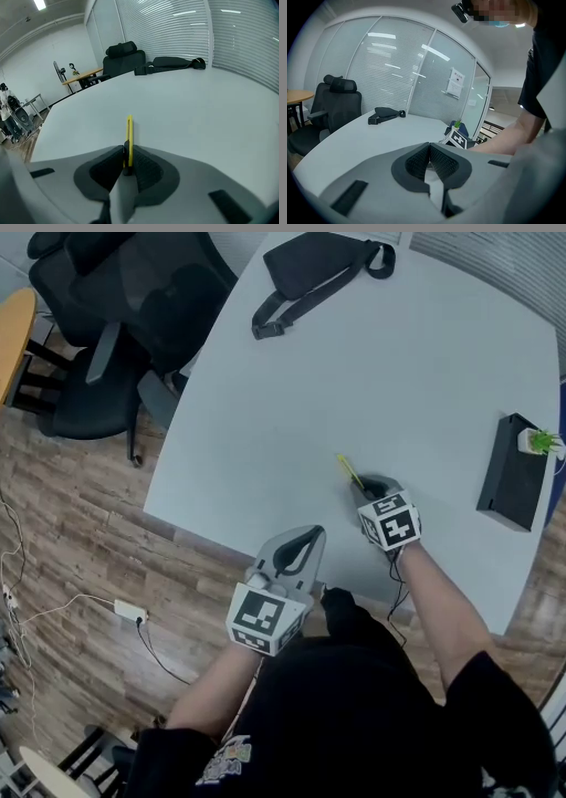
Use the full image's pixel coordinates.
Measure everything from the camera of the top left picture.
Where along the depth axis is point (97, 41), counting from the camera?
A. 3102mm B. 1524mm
B.
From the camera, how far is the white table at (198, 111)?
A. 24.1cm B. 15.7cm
B.
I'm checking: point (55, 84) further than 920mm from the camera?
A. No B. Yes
B.
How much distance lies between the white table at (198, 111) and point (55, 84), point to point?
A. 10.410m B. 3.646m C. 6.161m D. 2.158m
B.
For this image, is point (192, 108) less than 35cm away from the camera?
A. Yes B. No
A.
